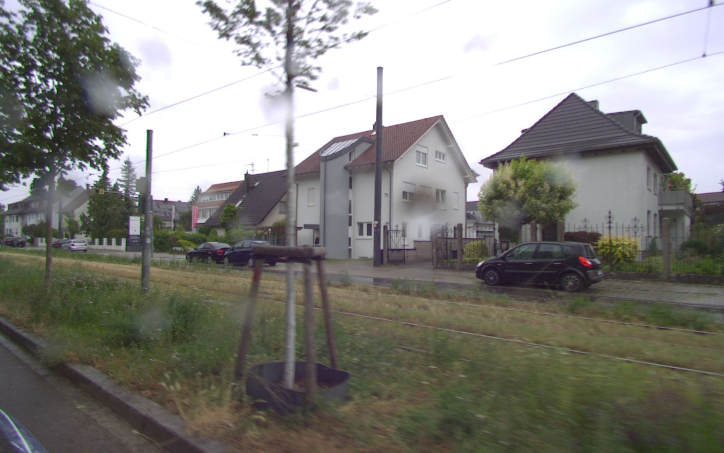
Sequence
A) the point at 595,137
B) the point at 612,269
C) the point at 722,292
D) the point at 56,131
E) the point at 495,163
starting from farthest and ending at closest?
the point at 495,163 > the point at 595,137 > the point at 612,269 > the point at 722,292 > the point at 56,131

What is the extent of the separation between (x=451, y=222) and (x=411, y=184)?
6.63 meters

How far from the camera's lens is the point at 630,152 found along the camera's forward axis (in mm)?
23181

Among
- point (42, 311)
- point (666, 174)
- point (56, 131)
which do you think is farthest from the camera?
point (666, 174)

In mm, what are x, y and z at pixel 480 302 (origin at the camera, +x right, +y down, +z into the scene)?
(3003, 1851, 10678)

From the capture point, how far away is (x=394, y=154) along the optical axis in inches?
1178

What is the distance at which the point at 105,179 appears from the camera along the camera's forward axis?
5624 centimetres

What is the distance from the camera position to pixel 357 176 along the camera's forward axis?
32072mm

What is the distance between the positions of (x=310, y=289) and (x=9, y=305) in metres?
7.03

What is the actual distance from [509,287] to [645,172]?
46.1 ft

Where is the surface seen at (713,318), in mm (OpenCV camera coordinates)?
(6372, 1620, 7769)

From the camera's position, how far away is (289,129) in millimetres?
3666

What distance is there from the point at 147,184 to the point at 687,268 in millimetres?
18398

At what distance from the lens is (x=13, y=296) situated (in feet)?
27.7

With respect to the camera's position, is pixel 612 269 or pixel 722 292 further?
pixel 612 269

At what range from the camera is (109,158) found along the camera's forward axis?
9960mm

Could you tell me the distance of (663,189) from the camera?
27743 millimetres

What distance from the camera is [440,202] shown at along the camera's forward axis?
35242 mm

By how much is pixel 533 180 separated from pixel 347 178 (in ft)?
48.2

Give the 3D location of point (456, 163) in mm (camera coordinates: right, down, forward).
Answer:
(8359, -5367, 37282)

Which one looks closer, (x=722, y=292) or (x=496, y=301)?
(x=496, y=301)

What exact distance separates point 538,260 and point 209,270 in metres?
13.7

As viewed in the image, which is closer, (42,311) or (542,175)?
(42,311)
